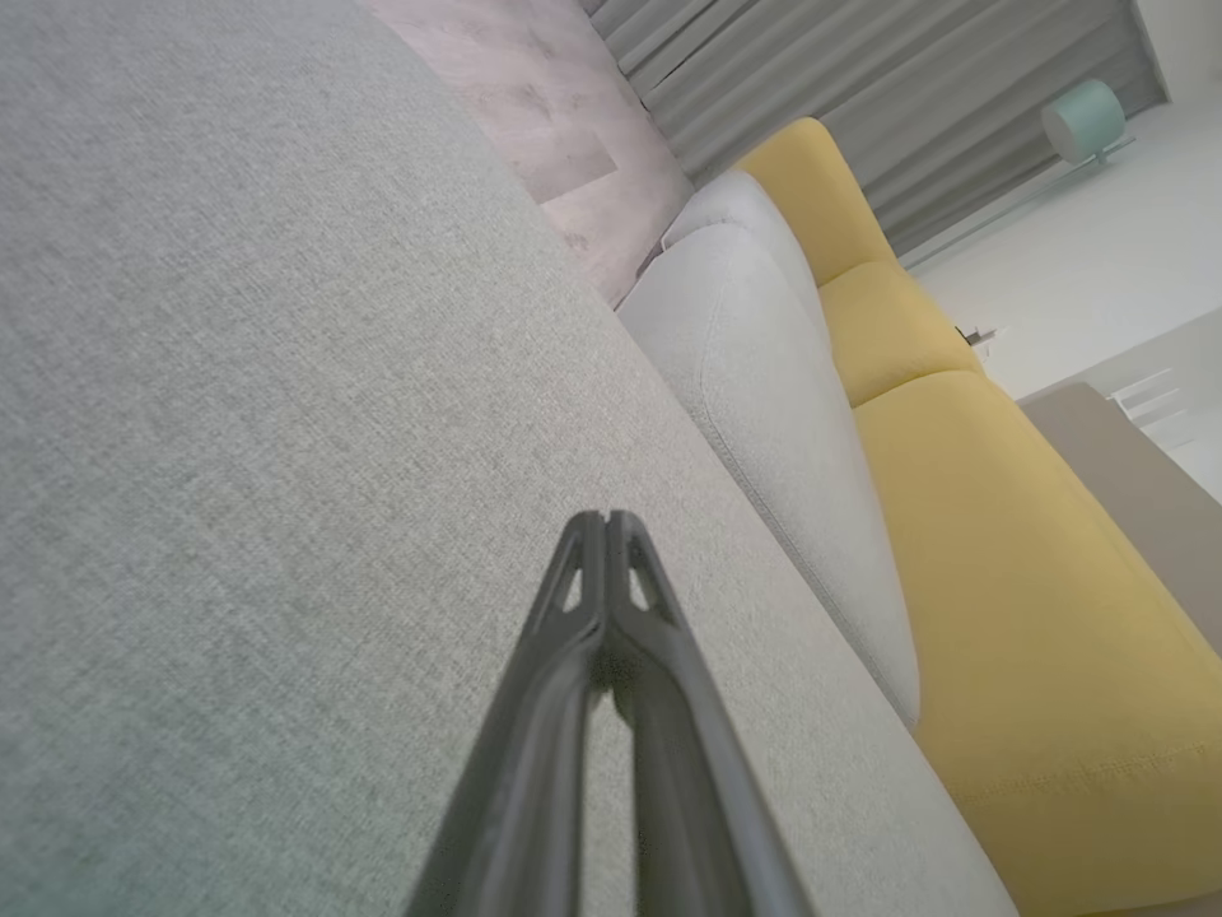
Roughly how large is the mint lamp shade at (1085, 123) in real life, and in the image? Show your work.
True size ≈ 29.8 cm
Endpoints: (1067, 91), (1104, 154)
Size in pixels = √((1104 - 1067)² + (154 - 91)²) = 73 px
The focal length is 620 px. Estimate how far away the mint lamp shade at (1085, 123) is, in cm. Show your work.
Depth = focal length · true size / size in pixels = 620 · 29.8 / 73 = 253.1 cm
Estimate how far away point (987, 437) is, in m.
1.229
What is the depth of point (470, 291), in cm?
24.8
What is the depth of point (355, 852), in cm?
12.3
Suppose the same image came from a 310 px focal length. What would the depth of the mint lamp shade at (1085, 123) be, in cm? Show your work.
Depth = focal length · true size / size in pixels = 310 · 29.8 / 73 = 126.5 cm
